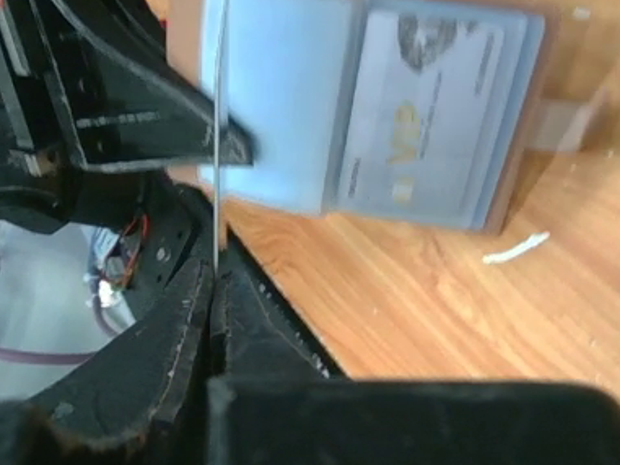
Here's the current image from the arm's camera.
Is it the silvery grey card @ (423, 116) or the point at (158, 218) that's farther from the camera? point at (158, 218)
Give the depth of the point at (357, 220) relative to the camera. Measure in centimetres. Number only. 39.4
Of the point at (350, 64) and the point at (5, 290), which lies nearer to the camera? point at (350, 64)
Please tell me the depth of the point at (144, 417) as seen from the camera. Measure in centimetres. Number only. 7.3
please estimate depth for the point at (602, 208)
Measure in centimetres. Number only. 29.3
I'd like to know the distance between the point at (158, 218) and the silvery grey card @ (423, 116). Measure in centimetres. Number only. 31.4
the depth at the point at (596, 374) (centimetres)? Number only. 28.6
